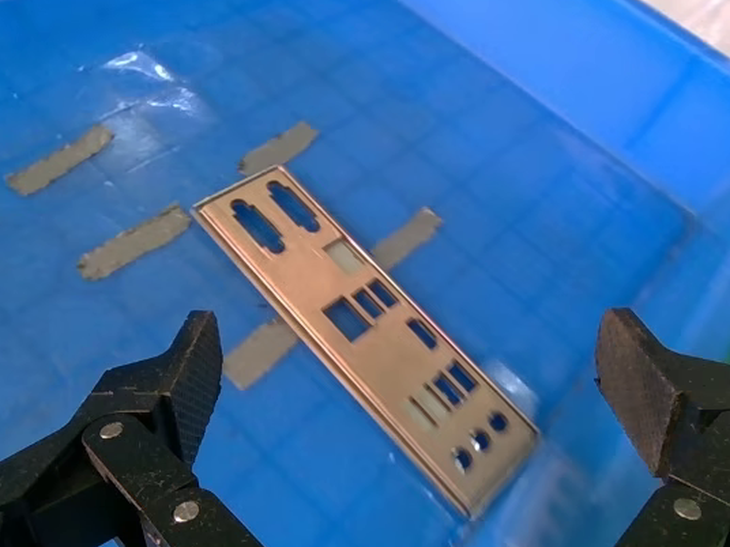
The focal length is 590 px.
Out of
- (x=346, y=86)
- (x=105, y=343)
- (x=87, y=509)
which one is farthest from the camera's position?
(x=346, y=86)

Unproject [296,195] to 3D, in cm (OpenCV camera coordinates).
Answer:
(-2.9, -3.3, 24.9)

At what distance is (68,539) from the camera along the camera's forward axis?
0.324ft

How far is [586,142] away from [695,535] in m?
0.280

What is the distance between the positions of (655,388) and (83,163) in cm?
22.3

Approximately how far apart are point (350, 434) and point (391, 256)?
7.9 cm

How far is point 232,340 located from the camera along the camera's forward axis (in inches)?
8.36

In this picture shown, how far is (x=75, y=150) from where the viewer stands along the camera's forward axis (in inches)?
9.63

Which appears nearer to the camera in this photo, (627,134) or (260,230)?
(260,230)

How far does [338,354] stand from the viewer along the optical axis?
0.702ft

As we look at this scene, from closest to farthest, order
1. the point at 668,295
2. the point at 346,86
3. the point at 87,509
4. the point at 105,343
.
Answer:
the point at 87,509, the point at 105,343, the point at 668,295, the point at 346,86

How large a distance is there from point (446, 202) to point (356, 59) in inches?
4.02

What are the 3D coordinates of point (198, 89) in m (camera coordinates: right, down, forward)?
(-0.079, -0.087, 0.281)

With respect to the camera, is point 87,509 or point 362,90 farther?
point 362,90

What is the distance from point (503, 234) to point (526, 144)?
67mm

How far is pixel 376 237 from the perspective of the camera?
0.253 meters

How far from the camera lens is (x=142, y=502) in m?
0.087

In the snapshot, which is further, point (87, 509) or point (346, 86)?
point (346, 86)

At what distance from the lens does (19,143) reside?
0.793 ft

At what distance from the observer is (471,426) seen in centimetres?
21.3

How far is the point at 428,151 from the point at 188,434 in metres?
0.202

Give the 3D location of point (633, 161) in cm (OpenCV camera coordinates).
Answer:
(14.5, -6.1, 32.0)

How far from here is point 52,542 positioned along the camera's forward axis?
9.6cm
